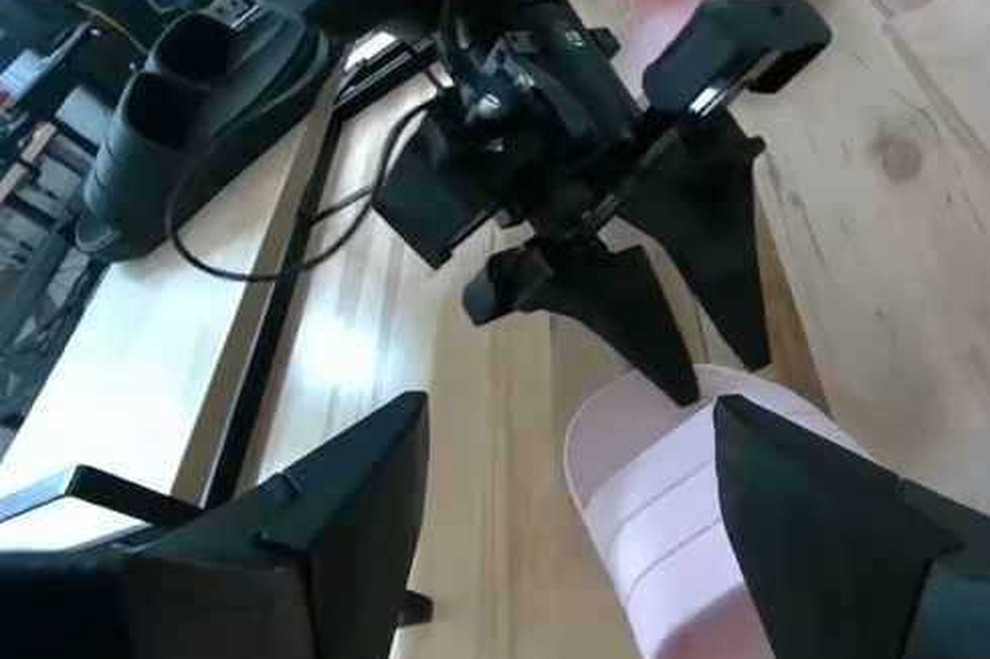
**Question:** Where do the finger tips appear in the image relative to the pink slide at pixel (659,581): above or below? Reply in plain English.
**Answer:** The finger tips appear above the pink slide at pixel (659,581) in the image.

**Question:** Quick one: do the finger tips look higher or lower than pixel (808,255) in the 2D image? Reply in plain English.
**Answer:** The finger tips are lower in the 2D image.

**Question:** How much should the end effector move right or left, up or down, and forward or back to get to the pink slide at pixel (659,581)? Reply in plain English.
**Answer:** 3.3 cm to the right, 9.4 cm down and 6.8 cm forward to reach the pink slide at pixel (659,581).

